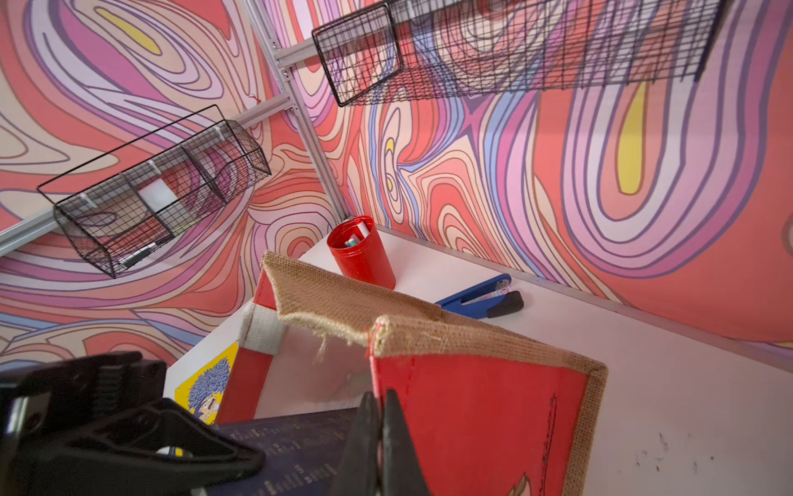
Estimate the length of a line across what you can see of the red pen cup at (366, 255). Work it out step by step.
True size ≈ 9.9 cm
Opposite edges: (339, 266), (384, 249)
Apparent size = √((384 - 339)² + (266 - 249)²) = 48 px
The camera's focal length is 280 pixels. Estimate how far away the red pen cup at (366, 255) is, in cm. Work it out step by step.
Depth = focal length × true size / apparent size = 280 × 9.9 / 48 = 57.8 cm
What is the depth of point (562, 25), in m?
0.341
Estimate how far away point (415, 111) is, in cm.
56.9
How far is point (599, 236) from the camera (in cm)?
44.8
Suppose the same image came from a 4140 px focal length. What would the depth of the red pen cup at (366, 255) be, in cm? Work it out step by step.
Depth = focal length × true size / apparent size = 4140 × 9.9 / 48 = 853.9 cm
